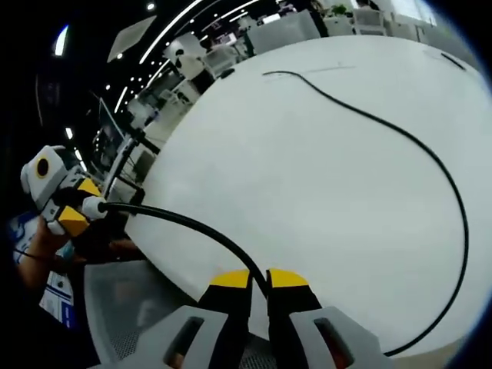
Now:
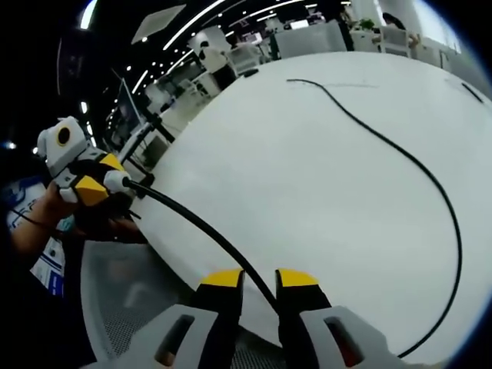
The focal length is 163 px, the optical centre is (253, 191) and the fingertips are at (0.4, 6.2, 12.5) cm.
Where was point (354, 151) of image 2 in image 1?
[340, 135]
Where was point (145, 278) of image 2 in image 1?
[151, 296]
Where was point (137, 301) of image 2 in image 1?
[147, 319]
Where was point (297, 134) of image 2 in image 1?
[277, 126]
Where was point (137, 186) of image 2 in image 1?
[123, 206]
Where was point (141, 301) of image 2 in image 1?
[149, 319]
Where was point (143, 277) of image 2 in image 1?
[148, 295]
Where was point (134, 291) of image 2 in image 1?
[141, 310]
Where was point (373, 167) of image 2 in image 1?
[364, 147]
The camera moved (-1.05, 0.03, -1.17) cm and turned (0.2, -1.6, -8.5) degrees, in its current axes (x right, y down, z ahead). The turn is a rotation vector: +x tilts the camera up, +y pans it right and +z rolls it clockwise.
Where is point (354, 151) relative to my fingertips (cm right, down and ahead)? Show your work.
Match in image 1: (340, 135)
Lens distortion: too large to triangulate
Depth by eye ≈ 21.7 cm
Right of the camera ≈ 15.9 cm
Down from the camera ≈ -6.3 cm
Offset = (right, down, depth) − fingertips = (15.9, -6.3, 21.7) − (0.4, 6.2, 12.5) = (15.5, -12.5, 9.2) cm
Is that point where the fingertips would close? no
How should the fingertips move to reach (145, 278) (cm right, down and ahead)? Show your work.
Match in image 1: (151, 296)
Lens distortion: too large to triangulate
Depth by eye ≈ 22.7 cm
Right of the camera ≈ -20.5 cm
Down from the camera ≈ 16.6 cm
Offset = (right, down, depth) − fingertips = (-20.5, 16.6, 22.7) − (0.4, 6.2, 12.5) = (-20.9, 10.4, 10.2) cm
Is that point where the fingertips would close? no
